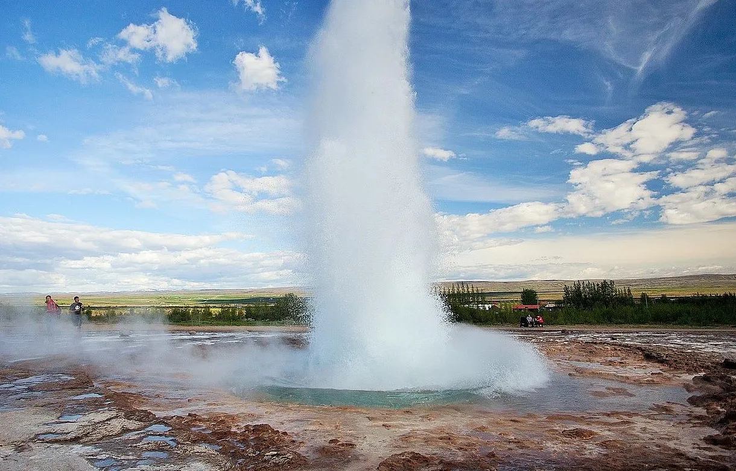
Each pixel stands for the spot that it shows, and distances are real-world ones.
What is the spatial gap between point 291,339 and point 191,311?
2660 cm

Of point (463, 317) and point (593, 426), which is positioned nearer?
point (593, 426)

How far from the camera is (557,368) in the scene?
13258 mm

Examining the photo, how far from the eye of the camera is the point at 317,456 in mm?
5656

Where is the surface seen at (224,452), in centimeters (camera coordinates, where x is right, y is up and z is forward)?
(-173, -262, 583)

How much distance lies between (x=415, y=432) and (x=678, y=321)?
104 feet

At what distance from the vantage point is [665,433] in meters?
6.52

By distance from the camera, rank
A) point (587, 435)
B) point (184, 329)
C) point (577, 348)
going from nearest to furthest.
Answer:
1. point (587, 435)
2. point (577, 348)
3. point (184, 329)

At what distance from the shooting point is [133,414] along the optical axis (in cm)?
771

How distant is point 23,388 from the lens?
1013 centimetres

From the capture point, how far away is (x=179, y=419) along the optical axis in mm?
7422

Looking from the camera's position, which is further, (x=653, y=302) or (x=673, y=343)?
(x=653, y=302)

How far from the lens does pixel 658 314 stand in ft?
108

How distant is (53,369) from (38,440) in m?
8.00

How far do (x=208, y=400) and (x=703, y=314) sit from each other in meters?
32.6

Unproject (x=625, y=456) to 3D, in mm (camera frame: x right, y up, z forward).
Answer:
(2964, -2541, 5574)

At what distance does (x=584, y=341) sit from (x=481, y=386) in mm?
14059

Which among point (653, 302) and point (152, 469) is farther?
point (653, 302)

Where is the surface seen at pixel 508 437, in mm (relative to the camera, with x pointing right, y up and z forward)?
(1857, -2680, 6422)

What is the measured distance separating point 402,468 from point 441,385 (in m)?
5.38

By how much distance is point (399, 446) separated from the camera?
19.8ft

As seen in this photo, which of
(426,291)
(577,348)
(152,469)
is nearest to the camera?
(152,469)

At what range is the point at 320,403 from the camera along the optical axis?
892 centimetres
